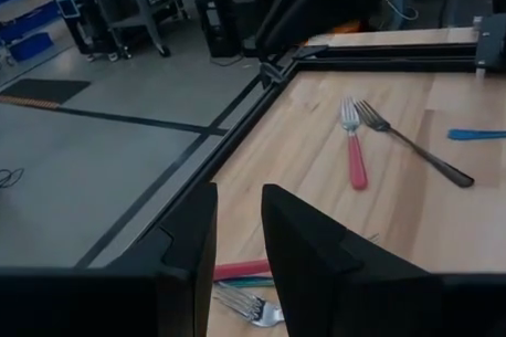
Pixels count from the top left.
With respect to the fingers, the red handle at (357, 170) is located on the right.
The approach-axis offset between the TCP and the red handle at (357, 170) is 33.0 centimeters.
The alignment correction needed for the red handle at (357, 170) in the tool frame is 17.7 centimeters right and 14.0 centimeters down.
